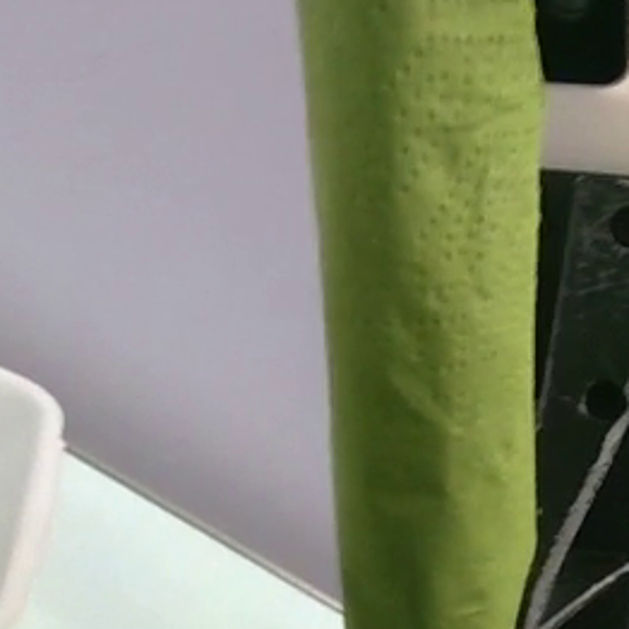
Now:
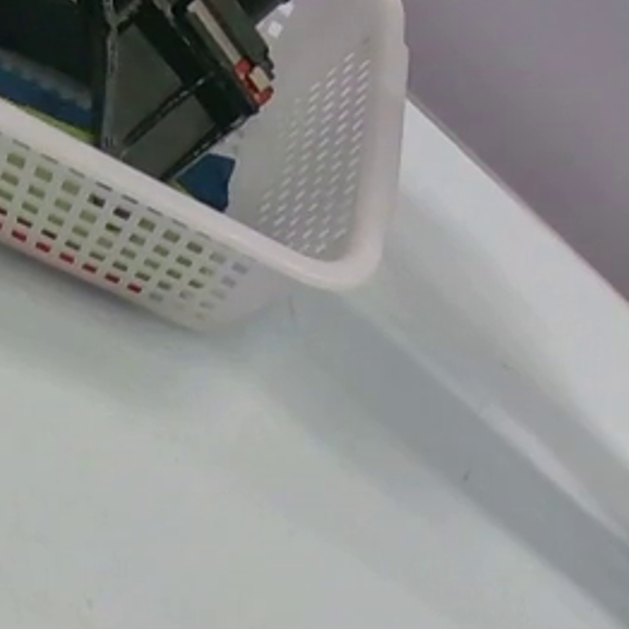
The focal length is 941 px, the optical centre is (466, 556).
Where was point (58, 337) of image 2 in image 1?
out of view
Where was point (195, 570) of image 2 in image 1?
out of view
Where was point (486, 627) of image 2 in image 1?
out of view
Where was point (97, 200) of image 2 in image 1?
out of view
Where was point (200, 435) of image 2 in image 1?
out of view
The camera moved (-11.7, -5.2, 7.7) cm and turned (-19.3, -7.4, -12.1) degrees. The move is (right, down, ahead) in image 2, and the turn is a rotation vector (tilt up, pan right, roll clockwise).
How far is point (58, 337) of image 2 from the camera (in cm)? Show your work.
Same point in image 1: out of view, so can't triangulate
Estimated depth ≈ 43.1 cm
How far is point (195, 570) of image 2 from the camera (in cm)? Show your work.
Same point in image 1: out of view, so can't triangulate
Estimated depth ≈ 42.5 cm
